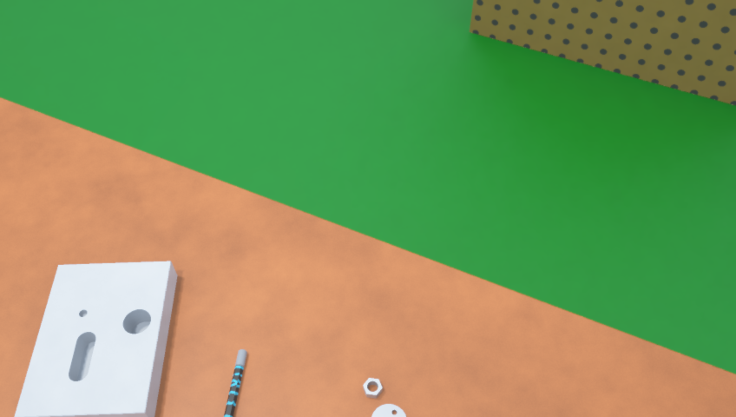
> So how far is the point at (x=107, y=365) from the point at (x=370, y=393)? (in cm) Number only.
20
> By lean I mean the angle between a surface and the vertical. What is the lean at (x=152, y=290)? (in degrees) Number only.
90
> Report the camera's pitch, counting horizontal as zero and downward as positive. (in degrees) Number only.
53
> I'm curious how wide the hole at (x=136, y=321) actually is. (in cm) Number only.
2
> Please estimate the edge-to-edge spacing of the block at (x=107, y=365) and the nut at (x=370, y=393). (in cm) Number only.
16
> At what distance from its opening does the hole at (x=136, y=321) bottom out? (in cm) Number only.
2
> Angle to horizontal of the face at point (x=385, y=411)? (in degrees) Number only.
0
